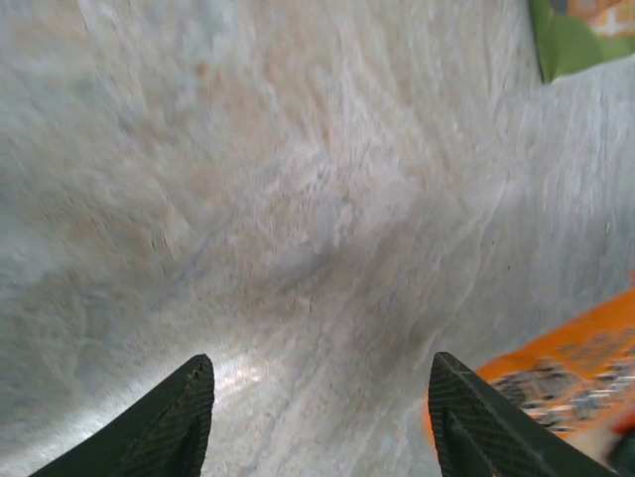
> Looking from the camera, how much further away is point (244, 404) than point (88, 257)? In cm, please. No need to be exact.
3 centimeters
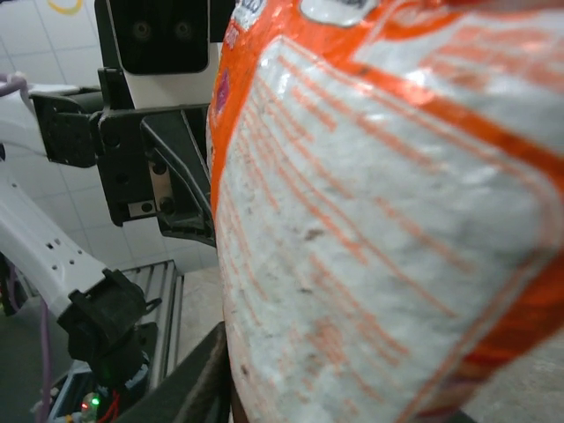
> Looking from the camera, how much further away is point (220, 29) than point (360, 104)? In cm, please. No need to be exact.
12 centimeters
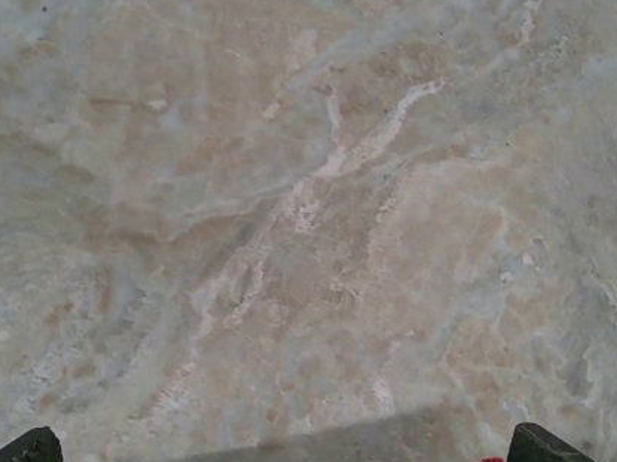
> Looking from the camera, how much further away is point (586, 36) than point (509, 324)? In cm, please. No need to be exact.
8 centimeters
